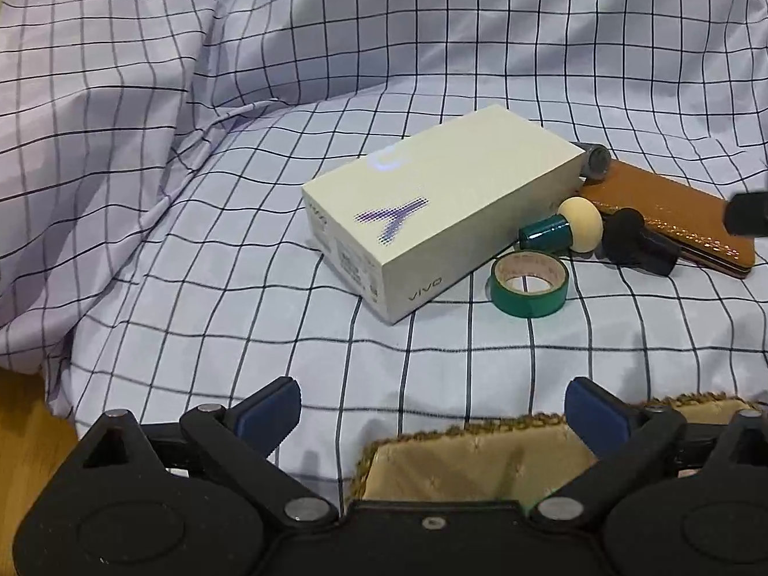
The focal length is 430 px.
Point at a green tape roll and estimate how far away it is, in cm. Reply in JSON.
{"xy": [516, 302], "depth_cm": 24.0}
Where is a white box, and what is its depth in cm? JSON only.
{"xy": [410, 216], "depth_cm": 23.3}
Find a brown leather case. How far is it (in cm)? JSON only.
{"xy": [689, 216], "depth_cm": 28.5}
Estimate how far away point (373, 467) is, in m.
0.190
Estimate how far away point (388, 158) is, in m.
0.271
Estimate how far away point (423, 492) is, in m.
0.207
